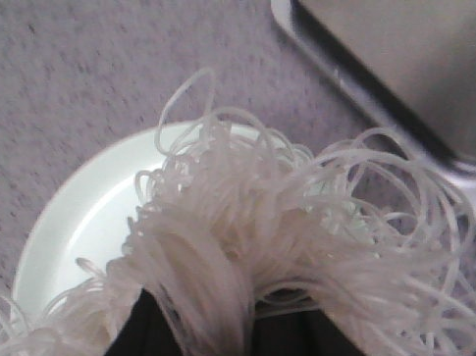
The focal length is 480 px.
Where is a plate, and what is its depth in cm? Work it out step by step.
Pixel: (82, 223)
Edge pixels: (28, 313), (151, 128)
Span in the image = √((151 − 28)² + (313 − 128)²) = 222 px
True span ≈ 11.4 cm
Distance from the camera = focal length × true span / span in the image = 480 × 11.4 / 222 = 24.6 cm
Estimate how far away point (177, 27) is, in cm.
29.5
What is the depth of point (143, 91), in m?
0.287
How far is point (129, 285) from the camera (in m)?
0.124
